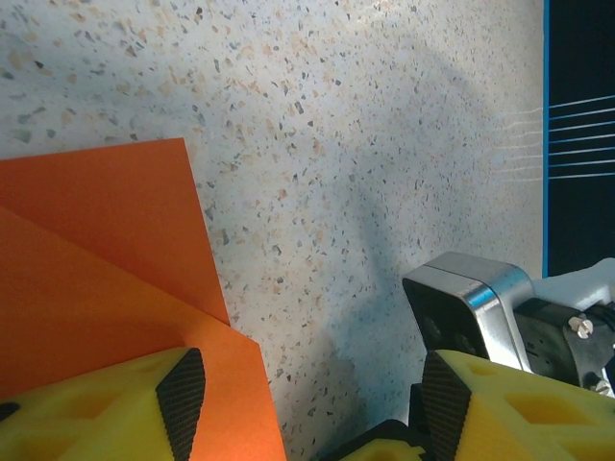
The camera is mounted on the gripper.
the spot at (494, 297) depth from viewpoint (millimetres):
107
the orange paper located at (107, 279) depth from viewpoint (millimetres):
78
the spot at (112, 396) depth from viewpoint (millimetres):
68
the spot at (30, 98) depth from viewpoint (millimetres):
75
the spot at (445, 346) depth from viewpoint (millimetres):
132
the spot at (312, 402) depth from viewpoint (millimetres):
142
